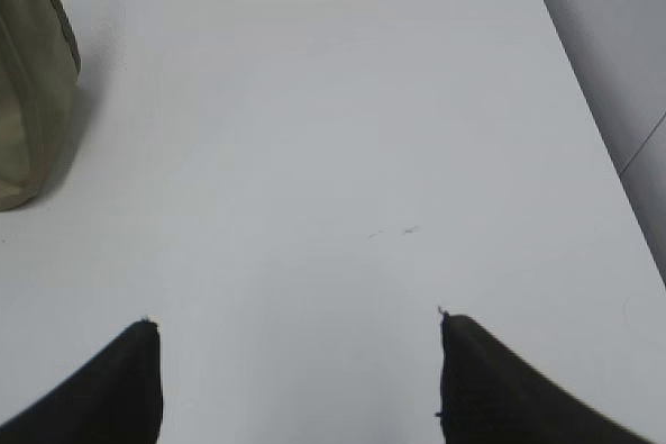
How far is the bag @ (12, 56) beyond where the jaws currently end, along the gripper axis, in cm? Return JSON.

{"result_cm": 28.6}

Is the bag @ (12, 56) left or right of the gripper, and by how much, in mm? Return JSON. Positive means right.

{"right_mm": -183}

